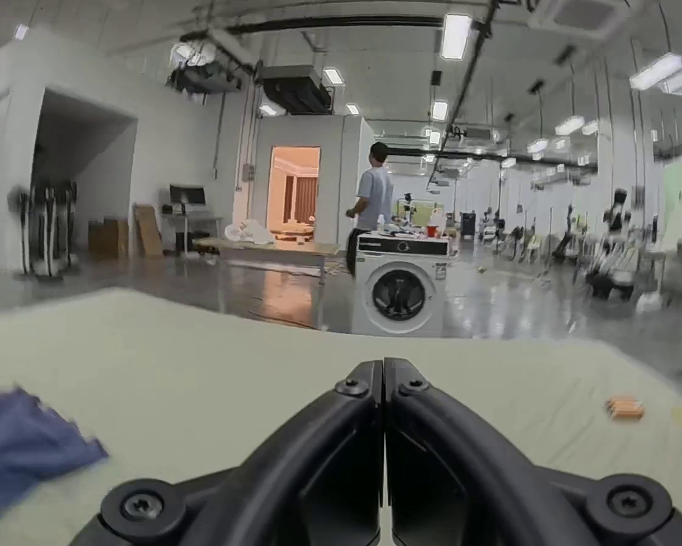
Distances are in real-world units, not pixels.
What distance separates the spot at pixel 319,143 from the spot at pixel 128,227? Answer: About 4.27 m
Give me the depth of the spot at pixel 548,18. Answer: About 2.59 m
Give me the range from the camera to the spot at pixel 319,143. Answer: About 7.14 m
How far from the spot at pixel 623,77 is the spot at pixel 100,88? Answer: About 9.91 m
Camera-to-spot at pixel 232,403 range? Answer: About 0.71 m
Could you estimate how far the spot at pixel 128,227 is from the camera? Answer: About 5.15 m
